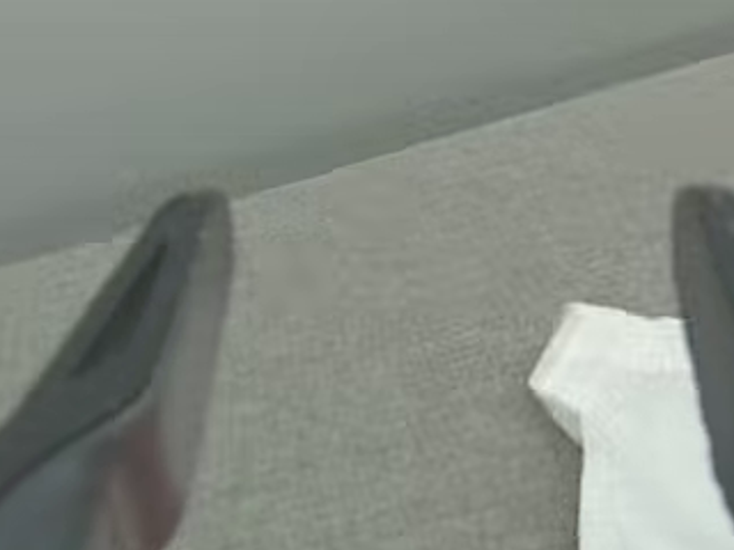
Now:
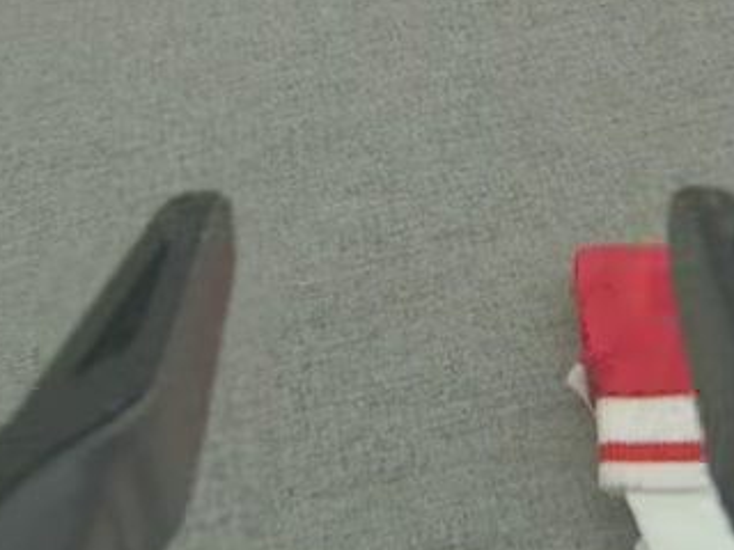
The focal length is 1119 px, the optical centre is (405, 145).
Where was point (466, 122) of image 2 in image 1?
out of view
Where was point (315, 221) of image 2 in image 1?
out of view
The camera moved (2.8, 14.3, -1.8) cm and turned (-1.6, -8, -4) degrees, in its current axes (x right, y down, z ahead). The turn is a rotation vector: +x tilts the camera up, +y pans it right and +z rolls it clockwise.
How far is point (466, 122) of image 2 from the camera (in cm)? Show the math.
Same point in image 1: out of view, so can't triangulate
Estimated depth ≈ 26.9 cm
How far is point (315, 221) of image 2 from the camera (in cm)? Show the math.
Same point in image 1: out of view, so can't triangulate
Estimated depth ≈ 25.8 cm
